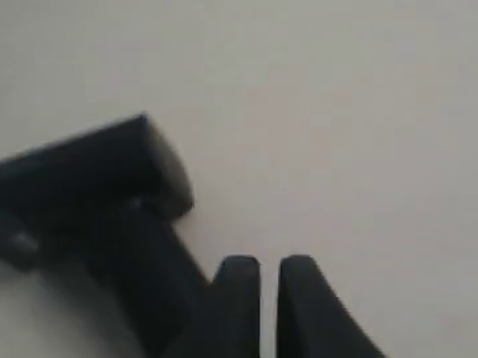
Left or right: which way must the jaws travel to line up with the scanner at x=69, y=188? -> left
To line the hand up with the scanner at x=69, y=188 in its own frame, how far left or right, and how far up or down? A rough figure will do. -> 9 cm to the left and 6 cm down
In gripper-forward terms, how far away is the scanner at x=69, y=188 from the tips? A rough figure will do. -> ~17 cm
